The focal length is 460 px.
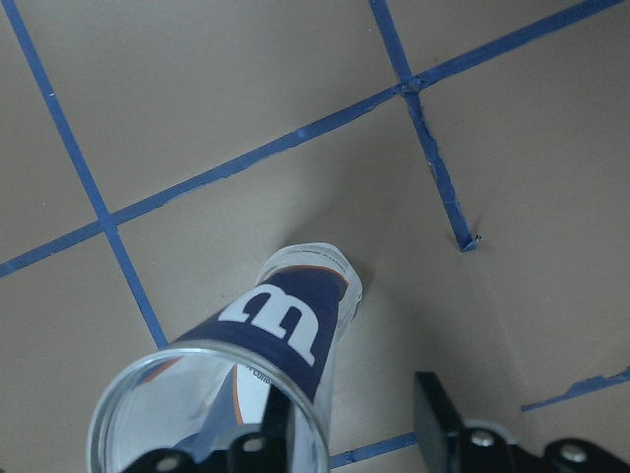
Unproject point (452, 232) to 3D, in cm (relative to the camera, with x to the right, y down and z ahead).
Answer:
(9.2, -0.2, 31.4)

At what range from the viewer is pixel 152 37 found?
32.2cm

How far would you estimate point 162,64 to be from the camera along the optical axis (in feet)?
1.064

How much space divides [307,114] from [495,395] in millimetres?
241

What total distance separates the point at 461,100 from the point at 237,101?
152 millimetres

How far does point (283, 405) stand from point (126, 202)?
0.860 feet

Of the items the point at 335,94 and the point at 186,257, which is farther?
the point at 186,257

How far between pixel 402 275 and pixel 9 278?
316mm

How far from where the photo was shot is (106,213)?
34.9 centimetres

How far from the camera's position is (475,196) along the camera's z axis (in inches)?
12.15

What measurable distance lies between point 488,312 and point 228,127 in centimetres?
22.6

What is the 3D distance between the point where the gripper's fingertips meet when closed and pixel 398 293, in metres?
0.173

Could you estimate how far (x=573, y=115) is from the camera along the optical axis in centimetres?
29.2

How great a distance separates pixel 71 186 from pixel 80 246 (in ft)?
0.154

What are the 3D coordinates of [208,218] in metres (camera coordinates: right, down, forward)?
(-0.083, -0.013, 0.338)

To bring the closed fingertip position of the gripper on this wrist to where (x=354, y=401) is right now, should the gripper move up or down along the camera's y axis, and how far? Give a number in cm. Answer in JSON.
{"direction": "down", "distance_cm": 6.7}

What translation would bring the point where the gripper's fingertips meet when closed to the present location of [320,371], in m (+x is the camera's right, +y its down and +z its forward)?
(-0.011, -0.016, -0.018)

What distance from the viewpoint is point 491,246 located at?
312 mm

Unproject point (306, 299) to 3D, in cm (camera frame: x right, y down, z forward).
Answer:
(-0.5, 2.5, 17.7)

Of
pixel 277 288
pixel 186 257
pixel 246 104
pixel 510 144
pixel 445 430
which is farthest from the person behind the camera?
pixel 186 257

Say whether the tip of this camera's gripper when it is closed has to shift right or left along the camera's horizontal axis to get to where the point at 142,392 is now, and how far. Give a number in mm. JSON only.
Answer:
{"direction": "left", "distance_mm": 69}

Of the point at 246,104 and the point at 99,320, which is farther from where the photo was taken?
the point at 99,320

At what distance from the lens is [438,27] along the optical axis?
294mm

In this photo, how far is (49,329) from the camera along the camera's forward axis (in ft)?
1.224

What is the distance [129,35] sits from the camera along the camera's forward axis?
324mm

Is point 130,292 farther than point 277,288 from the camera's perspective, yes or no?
Yes

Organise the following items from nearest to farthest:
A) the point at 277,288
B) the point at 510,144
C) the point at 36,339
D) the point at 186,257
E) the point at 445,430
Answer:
1. the point at 445,430
2. the point at 277,288
3. the point at 510,144
4. the point at 186,257
5. the point at 36,339
